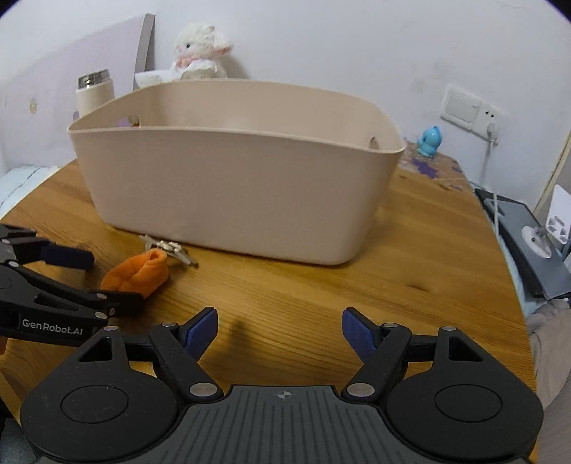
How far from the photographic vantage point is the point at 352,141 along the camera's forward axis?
1.005ft

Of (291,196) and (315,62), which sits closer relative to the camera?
(291,196)

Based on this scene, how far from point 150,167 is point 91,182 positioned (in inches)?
3.26

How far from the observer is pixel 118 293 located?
0.151m

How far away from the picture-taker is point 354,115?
28.8 cm

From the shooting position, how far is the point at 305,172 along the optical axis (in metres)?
0.157

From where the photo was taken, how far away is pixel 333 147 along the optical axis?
0.143m

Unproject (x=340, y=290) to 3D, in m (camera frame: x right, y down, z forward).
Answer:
(0.045, 0.034, 0.218)

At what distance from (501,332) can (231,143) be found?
296mm

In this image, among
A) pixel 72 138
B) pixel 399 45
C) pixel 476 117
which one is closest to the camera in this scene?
pixel 72 138

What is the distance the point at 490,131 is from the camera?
0.441 m

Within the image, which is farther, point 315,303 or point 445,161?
point 445,161

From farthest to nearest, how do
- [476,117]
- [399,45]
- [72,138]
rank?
[476,117] → [399,45] → [72,138]

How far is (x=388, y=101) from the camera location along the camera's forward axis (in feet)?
1.660

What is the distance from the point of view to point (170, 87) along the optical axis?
0.287m

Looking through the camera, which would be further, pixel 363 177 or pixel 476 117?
pixel 476 117

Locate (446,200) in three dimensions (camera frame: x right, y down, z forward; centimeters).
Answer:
(25.6, -7.9, 36.5)

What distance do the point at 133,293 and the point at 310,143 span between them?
0.511 feet

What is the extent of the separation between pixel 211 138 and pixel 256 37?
54.7 centimetres

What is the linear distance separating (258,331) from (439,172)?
462mm

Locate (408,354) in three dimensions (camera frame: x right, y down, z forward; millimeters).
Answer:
(43, 37, 83)

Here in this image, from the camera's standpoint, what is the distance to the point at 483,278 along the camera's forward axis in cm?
24.7

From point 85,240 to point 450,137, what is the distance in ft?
2.346
